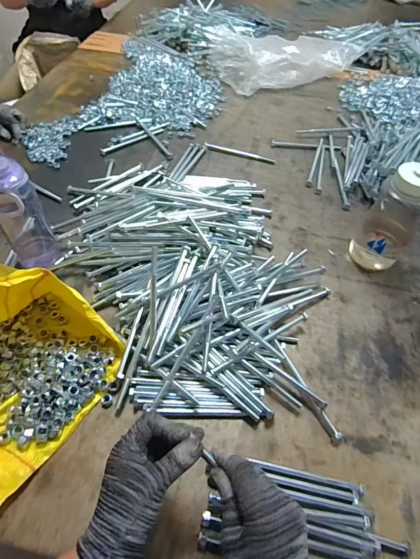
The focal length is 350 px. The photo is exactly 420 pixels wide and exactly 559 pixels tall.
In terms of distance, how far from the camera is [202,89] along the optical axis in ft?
3.50

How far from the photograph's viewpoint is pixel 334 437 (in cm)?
50.6

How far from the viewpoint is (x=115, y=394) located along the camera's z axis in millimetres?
525

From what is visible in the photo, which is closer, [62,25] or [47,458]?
[47,458]

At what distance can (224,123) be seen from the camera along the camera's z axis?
100.8 centimetres

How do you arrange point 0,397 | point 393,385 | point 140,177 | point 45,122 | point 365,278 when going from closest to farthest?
point 0,397
point 393,385
point 365,278
point 140,177
point 45,122

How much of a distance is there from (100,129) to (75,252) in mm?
456

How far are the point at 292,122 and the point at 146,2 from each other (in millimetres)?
1236

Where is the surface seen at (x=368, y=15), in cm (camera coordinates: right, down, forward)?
(70.9, -118.9, 156.3)

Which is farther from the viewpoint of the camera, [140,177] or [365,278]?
[140,177]

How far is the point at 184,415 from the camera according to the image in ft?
1.68

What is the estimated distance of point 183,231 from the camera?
649 mm

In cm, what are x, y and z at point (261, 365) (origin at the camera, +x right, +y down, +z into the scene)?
(8.1, 13.4, 55.8)

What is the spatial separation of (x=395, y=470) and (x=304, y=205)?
537 millimetres

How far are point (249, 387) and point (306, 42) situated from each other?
4.262 ft

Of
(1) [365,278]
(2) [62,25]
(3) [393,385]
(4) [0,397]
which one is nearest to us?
(4) [0,397]

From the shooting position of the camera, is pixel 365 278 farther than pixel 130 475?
Yes

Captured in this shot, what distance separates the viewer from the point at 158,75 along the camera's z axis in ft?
3.36

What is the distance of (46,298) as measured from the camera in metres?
0.61

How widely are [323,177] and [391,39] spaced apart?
735 millimetres

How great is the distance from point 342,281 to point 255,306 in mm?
201

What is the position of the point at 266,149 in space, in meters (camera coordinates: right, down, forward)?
(0.152, -0.349, 0.939)

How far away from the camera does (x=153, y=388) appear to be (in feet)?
1.71
